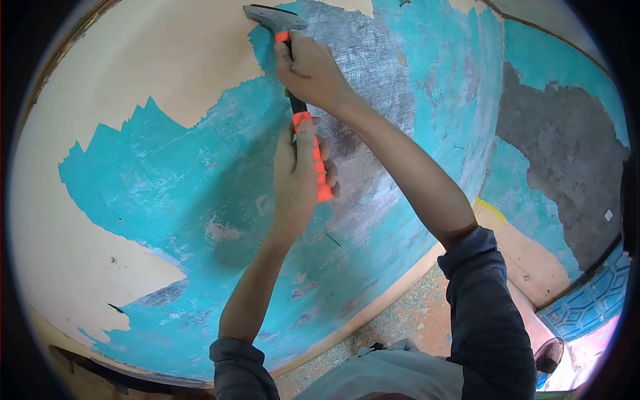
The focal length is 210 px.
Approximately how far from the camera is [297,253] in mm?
572

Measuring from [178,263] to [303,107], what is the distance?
15.75 inches

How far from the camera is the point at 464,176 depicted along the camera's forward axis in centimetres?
111.5

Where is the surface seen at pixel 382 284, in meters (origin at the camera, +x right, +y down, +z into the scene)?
(0.393, 0.522, 1.268)

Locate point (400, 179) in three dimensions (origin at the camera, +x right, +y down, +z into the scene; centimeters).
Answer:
(9.8, -3.5, 24.7)

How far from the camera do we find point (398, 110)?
1.561 feet

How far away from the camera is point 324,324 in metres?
1.11

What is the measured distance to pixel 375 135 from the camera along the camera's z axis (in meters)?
0.20

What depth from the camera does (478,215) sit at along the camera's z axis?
1.82 metres

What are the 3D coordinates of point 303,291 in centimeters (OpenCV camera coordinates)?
(-7.5, 31.5, 71.3)

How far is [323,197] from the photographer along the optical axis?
24.5 centimetres

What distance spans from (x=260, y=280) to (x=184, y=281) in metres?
0.29

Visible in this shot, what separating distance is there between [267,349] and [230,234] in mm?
889

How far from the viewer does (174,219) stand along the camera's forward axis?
0.30 meters

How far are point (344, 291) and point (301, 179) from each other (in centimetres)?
84.5

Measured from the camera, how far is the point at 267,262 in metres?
0.24

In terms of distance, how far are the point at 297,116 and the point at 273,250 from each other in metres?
0.17
